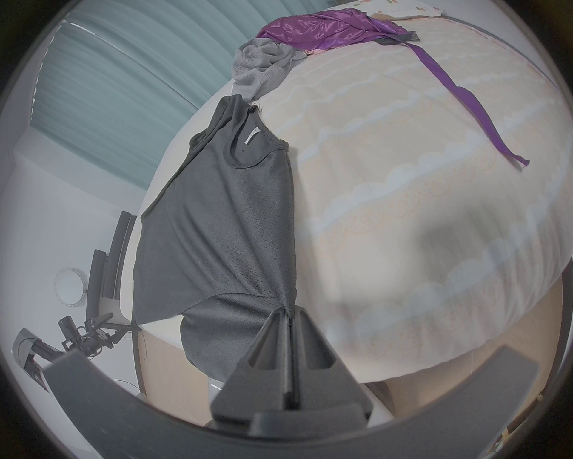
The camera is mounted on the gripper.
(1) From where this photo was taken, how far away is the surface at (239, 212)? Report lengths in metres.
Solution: 0.149 m or so.
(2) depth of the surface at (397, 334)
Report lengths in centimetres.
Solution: 6.6 cm, roughly.
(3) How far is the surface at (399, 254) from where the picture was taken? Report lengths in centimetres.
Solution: About 8.0 cm from the camera.
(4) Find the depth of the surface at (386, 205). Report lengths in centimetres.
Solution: I'd estimate 9.3 cm.
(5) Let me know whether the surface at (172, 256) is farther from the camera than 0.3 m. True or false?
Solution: false
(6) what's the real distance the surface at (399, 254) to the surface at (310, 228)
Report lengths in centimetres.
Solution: Close to 6.5 cm.
